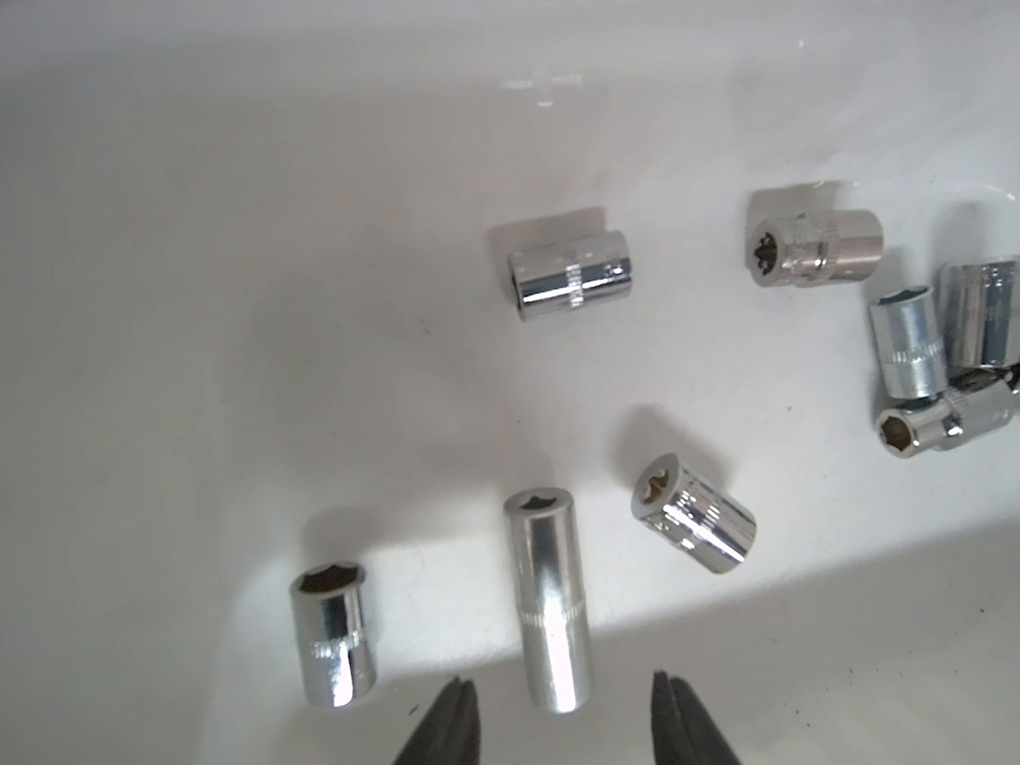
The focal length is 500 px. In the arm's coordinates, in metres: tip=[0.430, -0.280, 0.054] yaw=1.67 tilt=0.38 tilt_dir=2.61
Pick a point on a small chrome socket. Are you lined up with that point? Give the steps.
Small chrome socket: pixel (564, 275)
Where the gripper would land: (545, 631)
Offset right in the image ≈ 0.005 m
Offset up in the image ≈ 0.076 m
Image right, in the arm's axes = (cos(yaw), sin(yaw)) = (cos(1.67), sin(1.67)) = (-0.099, 0.995)
Image up, in the arm's axes = (-sin(yaw), cos(yaw)) = (-0.995, -0.099)
Move = offset right × image right + offset up × image up = 0.005 × (-0.099, 0.995) + 0.076 × (-0.995, -0.099) = (-0.076, -0.003) m
Target = tip + move = (0.430, -0.280) + (-0.076, -0.003) = (0.354, -0.283) m
Distance to move = √((-0.076)² + (-0.003)²) = 0.076 m
Lined up (within 0.02 m)? 0.076 ≥ 0.02, so no
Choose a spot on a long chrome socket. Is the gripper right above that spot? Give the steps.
Long chrome socket: pixel (539, 509)
Where the gripper would land: (545, 631)
Offset right in the image ≈ -0.001 m
Offset up in the image ≈ 0.028 m
Image right, in the arm's axes = (cos(yaw), sin(yaw)) = (cos(1.67), sin(1.67)) = (-0.099, 0.995)
Image up, in the arm's axes = (-sin(yaw), cos(yaw)) = (-0.995, -0.099)
Move = offset right × image right + offset up × image up = -0.001 × (-0.099, 0.995) + 0.028 × (-0.995, -0.099) = (-0.028, -0.004) m
Target = tip + move = (0.430, -0.280) + (-0.028, -0.004) = (0.402, -0.284) m
Distance to move = √((-0.028)² + (-0.004)²) = 0.028 m
Lined up (within 0.02 m)? 0.028 ≥ 0.02, so no
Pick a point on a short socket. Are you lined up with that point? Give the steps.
Short socket: pixel (679, 503)
Where the gripper would land: (545, 631)
Offset right in the image ≈ 0.030 m
Offset up in the image ≈ 0.029 m
Image right, in the arm's axes = (cos(yaw), sin(yaw)) = (cos(1.67), sin(1.67)) = (-0.099, 0.995)
Image up, in the arm's axes = (-sin(yaw), cos(yaw)) = (-0.995, -0.099)
Move = offset right × image right + offset up × image up = 0.030 × (-0.099, 0.995) + 0.029 × (-0.995, -0.099) = (-0.032, 0.027) m
Target = tip + move = (0.430, -0.280) + (-0.032, 0.027) = (0.398, -0.253) m
Distance to move = √((-0.032)² + 0.027²) = 0.042 m
Lined up (within 0.02 m)? 0.042 ≥ 0.02, so no
